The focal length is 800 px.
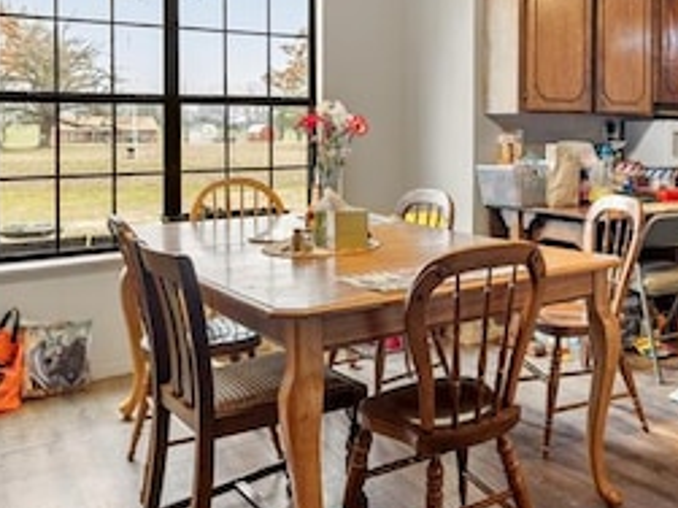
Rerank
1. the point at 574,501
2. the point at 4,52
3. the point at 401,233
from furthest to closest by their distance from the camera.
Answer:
the point at 4,52 > the point at 401,233 > the point at 574,501

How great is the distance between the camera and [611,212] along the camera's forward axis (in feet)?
9.81

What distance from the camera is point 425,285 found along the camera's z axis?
1867 mm

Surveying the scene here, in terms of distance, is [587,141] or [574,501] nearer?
[574,501]

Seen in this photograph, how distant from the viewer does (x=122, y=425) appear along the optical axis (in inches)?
144

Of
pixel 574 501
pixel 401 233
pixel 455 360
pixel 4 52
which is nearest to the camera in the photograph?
pixel 455 360

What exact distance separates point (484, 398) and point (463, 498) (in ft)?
1.32

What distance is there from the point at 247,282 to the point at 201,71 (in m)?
2.43

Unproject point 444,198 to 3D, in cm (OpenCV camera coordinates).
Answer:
(48, -25, 362)

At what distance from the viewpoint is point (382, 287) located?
2.17 meters

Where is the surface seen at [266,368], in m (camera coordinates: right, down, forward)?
(-0.18, 0.31, 2.51)

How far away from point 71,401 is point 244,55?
73.9 inches

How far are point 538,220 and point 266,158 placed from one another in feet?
5.15

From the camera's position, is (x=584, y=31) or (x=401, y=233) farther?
(x=584, y=31)

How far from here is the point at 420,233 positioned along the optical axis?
10.3ft

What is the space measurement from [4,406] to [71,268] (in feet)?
2.15

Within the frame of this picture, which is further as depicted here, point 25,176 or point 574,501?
point 25,176

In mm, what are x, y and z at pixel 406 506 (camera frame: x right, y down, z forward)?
(241, 792, 2743)

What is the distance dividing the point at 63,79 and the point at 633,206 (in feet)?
9.27

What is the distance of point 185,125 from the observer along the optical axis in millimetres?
4486

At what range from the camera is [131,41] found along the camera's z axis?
4329 millimetres

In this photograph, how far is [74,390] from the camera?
4.18m

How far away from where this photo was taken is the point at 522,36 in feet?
13.5
